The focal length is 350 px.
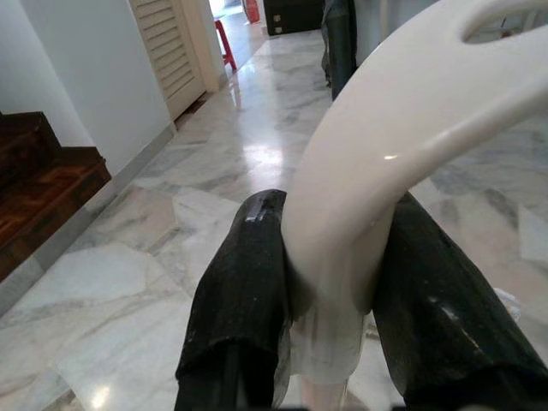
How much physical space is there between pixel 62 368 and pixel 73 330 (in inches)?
4.82

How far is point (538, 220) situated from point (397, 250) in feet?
4.267

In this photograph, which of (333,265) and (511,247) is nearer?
(333,265)

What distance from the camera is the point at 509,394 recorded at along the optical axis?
0.071 metres

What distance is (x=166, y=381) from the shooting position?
0.875 meters

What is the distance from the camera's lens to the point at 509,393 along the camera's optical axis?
0.234 ft

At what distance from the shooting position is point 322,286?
2.62 inches

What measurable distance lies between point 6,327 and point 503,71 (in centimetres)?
143.6

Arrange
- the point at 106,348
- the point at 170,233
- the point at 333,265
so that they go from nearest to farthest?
1. the point at 333,265
2. the point at 106,348
3. the point at 170,233

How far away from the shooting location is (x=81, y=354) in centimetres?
97.4

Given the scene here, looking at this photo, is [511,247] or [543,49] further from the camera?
[511,247]

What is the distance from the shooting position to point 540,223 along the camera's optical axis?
107.2 cm

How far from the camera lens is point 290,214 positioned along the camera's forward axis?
64 millimetres

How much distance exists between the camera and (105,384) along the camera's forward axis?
89.3cm

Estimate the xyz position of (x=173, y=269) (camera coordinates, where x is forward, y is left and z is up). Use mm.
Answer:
(1180, 345, -238)

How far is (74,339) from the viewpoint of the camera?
3.335ft

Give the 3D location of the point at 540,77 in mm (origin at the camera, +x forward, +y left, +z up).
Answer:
(62, -48, 22)

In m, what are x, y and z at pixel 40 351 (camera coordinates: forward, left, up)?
(1.004, 0.684, -0.445)

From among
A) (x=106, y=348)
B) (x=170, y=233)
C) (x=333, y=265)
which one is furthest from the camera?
(x=170, y=233)

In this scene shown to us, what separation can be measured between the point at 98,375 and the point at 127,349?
88 mm

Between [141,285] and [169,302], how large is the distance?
0.144 metres

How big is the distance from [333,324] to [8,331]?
1368 millimetres

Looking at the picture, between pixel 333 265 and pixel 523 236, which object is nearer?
pixel 333 265
